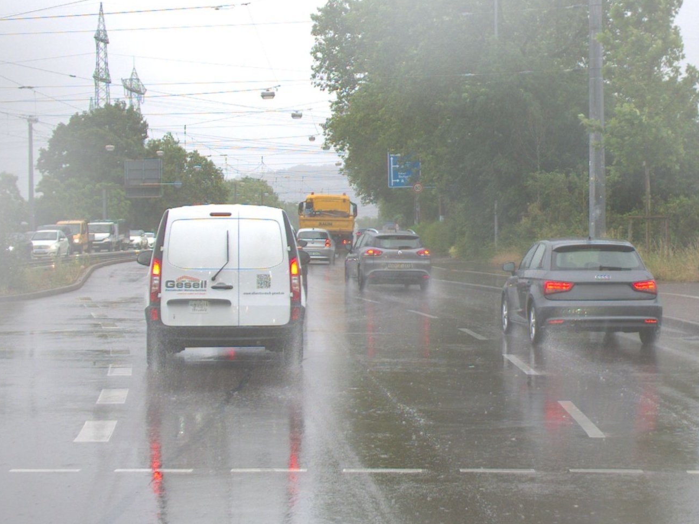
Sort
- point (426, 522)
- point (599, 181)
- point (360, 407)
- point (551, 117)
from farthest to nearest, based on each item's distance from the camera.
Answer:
point (551, 117)
point (599, 181)
point (360, 407)
point (426, 522)

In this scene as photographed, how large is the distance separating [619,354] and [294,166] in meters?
5.36

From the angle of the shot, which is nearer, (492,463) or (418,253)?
(492,463)

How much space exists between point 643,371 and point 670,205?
1322 inches

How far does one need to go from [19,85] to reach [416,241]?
11211 millimetres

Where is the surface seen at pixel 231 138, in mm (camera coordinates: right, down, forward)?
(-1251, -1307, 19790)

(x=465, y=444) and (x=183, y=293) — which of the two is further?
(x=183, y=293)

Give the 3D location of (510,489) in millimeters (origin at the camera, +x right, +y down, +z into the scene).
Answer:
(960, 1346, 11041)

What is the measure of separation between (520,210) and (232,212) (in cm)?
4671

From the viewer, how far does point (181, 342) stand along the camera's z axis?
64.7ft

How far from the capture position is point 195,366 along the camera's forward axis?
19.7 meters

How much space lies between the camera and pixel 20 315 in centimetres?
3875

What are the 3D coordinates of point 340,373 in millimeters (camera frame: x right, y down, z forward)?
(-103, 1177, 19682)

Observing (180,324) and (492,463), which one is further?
(180,324)

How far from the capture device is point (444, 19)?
235 feet

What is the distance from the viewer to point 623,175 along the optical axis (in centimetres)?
5826

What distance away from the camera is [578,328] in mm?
22917

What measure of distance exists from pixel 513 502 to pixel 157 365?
958 cm

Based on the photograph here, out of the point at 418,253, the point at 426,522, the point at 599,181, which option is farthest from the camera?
the point at 599,181

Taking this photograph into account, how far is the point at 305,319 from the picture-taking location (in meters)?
19.7

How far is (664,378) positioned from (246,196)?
20.9ft

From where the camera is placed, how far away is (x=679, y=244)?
4918 cm

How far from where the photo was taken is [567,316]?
75.7 ft
